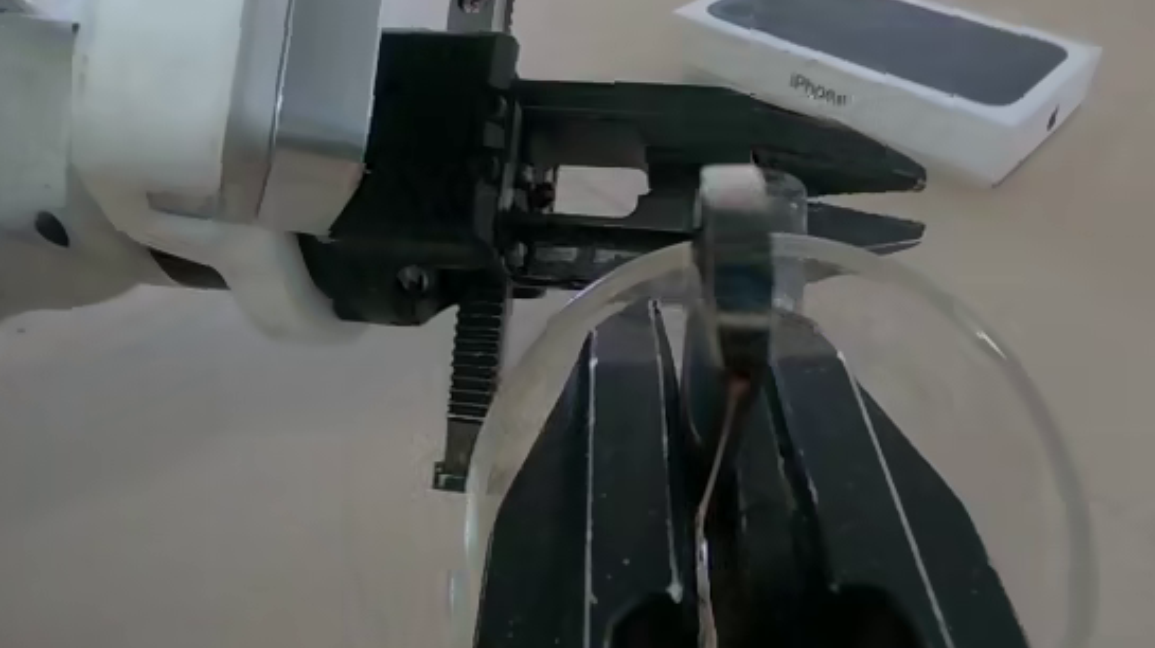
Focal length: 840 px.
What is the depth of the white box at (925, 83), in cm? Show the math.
Physical size ≈ 18.2 cm
Endpoints: (680, 17), (1062, 121)
Size in the image = √((1062 - 680)² + (121 - 17)²) = 396 px
Distance from the camera = focal length · physical size / size in the image = 840 · 18.2 / 396 = 38.6 cm
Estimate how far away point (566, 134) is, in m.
0.17
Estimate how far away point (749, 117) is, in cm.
15.7
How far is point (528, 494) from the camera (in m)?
0.07
